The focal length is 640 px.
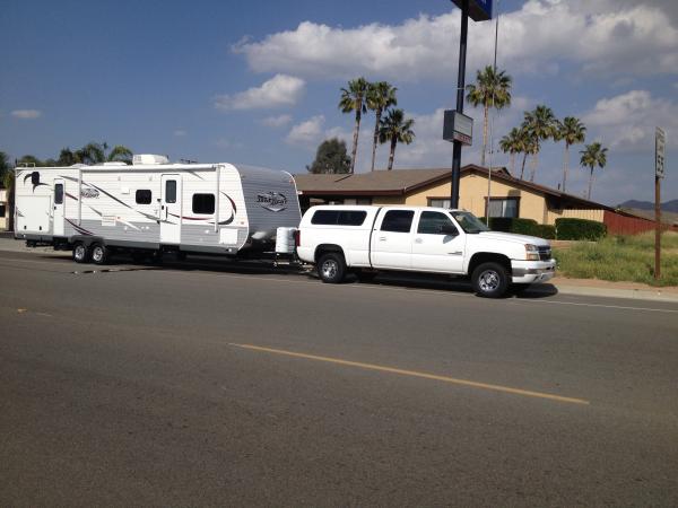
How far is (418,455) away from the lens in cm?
448

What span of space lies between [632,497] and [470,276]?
10698 millimetres

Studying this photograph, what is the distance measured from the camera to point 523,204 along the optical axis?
1315 inches

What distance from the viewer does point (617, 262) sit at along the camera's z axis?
1997 cm

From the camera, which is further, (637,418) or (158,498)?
(637,418)

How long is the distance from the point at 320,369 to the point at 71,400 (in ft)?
8.09

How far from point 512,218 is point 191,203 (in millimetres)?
18909

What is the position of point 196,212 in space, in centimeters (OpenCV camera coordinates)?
(-412, -119, 1834)

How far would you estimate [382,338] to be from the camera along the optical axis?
28.3ft

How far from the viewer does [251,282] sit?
51.6 feet

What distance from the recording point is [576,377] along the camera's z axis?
6.73 m

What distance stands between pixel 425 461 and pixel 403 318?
599 centimetres

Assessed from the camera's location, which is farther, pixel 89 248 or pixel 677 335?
pixel 89 248

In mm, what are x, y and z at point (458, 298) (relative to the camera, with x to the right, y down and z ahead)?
(2535, 949, 13531)

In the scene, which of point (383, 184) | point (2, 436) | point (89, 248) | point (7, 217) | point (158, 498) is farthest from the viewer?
point (7, 217)

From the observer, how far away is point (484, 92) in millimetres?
49438

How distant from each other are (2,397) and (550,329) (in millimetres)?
7454

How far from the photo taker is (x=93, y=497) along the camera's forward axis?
3.81 m

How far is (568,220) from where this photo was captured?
3278 cm

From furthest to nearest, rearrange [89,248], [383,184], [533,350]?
[383,184], [89,248], [533,350]

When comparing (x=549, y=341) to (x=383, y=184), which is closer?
(x=549, y=341)

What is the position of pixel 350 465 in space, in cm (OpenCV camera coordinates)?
(8, 143, 429)

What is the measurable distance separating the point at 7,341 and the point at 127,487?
4948 mm
